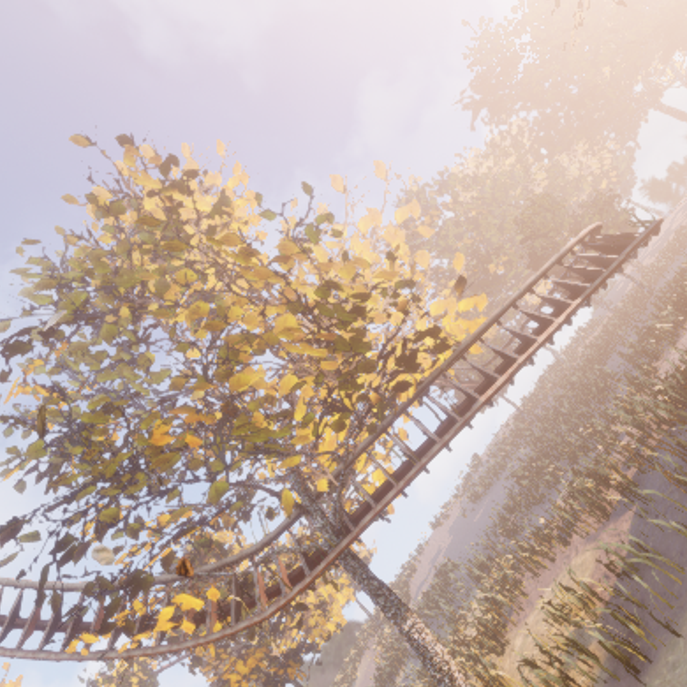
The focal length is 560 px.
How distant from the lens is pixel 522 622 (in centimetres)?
2219

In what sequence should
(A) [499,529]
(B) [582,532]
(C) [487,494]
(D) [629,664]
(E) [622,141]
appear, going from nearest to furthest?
(D) [629,664] < (B) [582,532] < (A) [499,529] < (C) [487,494] < (E) [622,141]

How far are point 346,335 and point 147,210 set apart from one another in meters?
9.68

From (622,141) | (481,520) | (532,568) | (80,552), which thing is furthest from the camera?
(622,141)

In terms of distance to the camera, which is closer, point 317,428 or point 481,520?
point 317,428

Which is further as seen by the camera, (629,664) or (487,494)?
(487,494)

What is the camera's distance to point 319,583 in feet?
116

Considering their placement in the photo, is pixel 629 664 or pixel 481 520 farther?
pixel 481 520

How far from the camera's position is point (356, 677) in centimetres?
5646

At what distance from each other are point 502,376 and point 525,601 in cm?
1151

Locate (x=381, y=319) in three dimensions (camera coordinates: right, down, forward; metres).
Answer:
(0.90, -0.66, 14.08)

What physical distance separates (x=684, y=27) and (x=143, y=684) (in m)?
80.0

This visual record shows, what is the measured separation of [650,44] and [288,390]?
69284mm

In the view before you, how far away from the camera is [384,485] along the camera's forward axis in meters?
17.9

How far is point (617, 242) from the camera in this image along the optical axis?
70.4 ft

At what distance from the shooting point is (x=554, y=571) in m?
22.2

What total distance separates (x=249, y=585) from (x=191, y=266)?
11.3m

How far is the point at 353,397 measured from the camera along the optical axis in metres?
15.6

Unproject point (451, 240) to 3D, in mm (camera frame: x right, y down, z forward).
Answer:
(11248, -11135, 59206)

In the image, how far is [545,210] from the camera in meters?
44.4

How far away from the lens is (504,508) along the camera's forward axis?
38.1 m

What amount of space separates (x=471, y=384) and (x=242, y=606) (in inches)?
1003

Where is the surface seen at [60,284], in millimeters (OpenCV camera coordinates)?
(-8822, -1902, 17055)
